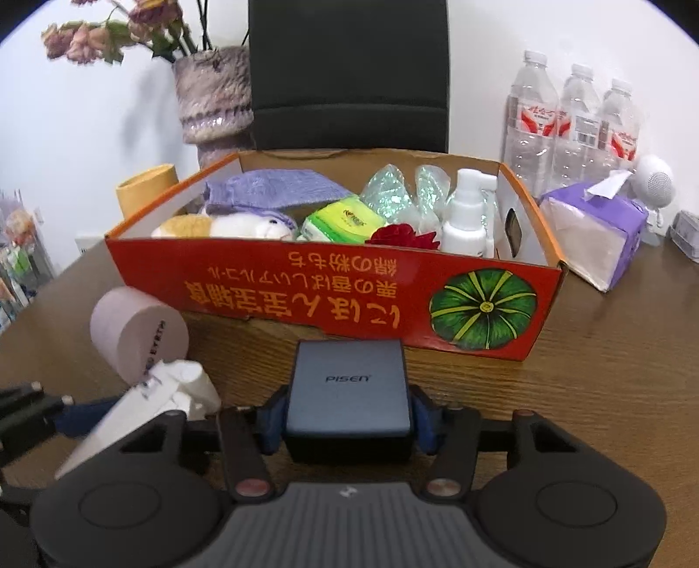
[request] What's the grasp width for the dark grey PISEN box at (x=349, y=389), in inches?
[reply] 1.8in
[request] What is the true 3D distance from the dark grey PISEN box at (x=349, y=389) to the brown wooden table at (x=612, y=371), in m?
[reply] 0.187m
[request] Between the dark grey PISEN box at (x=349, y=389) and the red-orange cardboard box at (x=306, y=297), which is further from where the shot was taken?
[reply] The red-orange cardboard box
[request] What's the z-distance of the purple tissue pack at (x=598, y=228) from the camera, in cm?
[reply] 21.2cm
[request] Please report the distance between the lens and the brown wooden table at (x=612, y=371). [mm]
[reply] 167mm
